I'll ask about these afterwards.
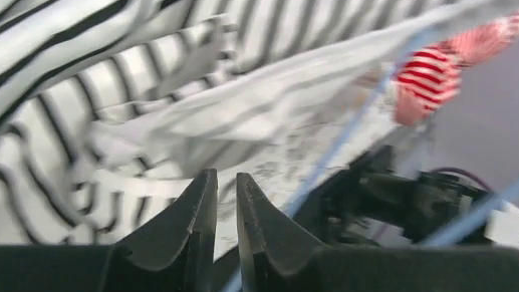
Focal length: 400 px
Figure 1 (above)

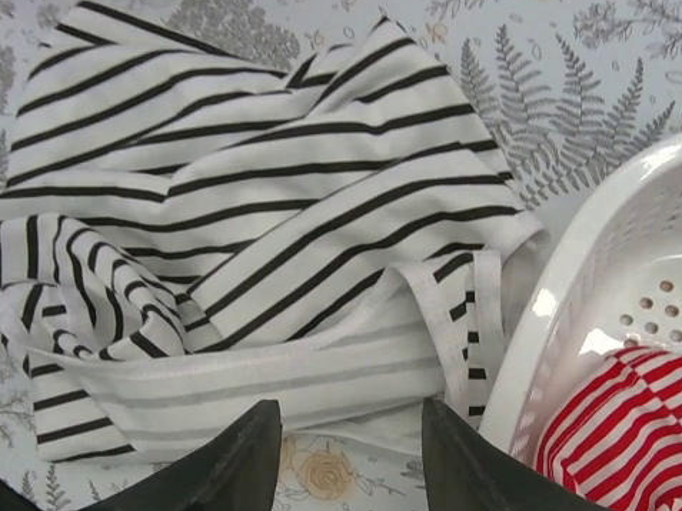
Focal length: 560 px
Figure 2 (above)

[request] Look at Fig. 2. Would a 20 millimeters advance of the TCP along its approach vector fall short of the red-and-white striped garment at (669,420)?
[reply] yep
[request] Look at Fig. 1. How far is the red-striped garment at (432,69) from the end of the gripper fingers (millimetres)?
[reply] About 273 millimeters.
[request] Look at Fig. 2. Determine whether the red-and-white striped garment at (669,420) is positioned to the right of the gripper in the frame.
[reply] yep
